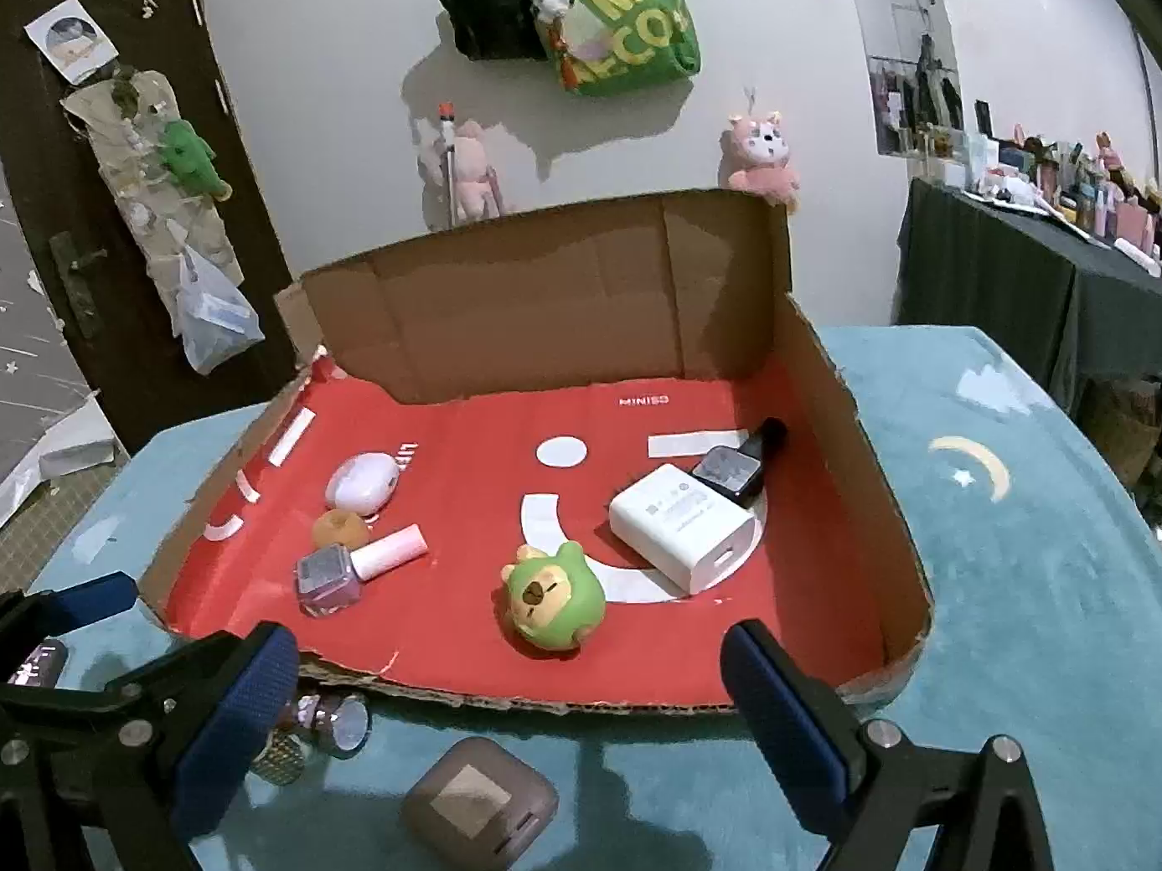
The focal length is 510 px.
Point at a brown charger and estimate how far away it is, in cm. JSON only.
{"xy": [480, 805], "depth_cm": 15.6}
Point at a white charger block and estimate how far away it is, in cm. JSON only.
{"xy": [675, 522], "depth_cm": 22.5}
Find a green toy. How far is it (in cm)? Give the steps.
Position in the image: (559, 605)
Opposite edges: (547, 555), (564, 650)
Size in the image = √((564 − 547)² + (650 − 555)²) = 97 px
Actual size ≈ 4.0 cm
Distance = focal length × actual size ÷ size in the image = 510 × 4.0 ÷ 97 = 21.0 cm
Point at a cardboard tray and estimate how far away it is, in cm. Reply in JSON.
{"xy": [653, 287], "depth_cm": 31.9}
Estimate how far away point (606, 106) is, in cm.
98.0
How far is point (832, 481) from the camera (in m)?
0.213
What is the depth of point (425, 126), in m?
1.102
